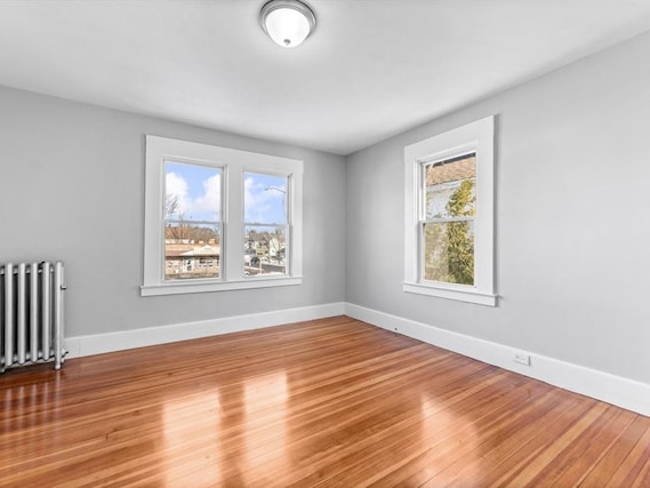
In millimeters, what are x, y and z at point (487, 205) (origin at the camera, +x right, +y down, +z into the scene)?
(1573, -377, 3123)

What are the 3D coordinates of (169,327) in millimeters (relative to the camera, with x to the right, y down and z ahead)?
(-1809, 970, 3560)

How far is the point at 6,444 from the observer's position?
67.3 inches

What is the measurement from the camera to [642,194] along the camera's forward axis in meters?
2.25

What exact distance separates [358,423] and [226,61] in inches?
111

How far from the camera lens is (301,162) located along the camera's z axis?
4.61 metres

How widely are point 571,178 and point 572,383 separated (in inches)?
63.7

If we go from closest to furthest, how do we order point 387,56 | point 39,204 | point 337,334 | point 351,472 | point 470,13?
point 351,472
point 470,13
point 387,56
point 39,204
point 337,334

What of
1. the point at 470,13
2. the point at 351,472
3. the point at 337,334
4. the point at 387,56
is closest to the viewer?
the point at 351,472

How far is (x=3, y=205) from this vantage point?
2.78 m

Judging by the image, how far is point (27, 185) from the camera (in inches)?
113

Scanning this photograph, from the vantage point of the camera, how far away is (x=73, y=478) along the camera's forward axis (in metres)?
1.48

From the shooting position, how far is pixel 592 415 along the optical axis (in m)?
2.21

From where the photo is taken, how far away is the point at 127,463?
1.60m

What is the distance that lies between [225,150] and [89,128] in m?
1.41

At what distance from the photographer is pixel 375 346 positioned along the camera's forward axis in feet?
11.6

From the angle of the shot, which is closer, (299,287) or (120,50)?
(120,50)

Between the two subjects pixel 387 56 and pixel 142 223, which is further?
pixel 142 223

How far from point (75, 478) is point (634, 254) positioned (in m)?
3.63

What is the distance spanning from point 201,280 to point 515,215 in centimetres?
345

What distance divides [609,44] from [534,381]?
8.67 feet

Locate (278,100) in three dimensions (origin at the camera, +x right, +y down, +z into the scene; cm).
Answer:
(-47, -143, 311)
